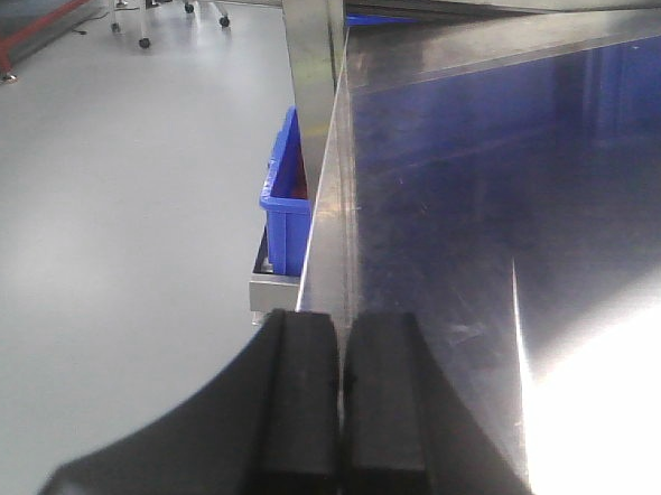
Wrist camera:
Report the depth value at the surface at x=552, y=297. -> 0.260 m.
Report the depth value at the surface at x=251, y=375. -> 0.092 m.
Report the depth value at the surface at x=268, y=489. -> 0.075 m.
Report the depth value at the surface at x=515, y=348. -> 0.240 m.
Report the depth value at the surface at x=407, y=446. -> 0.077 m.
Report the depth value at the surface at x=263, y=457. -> 0.075 m.
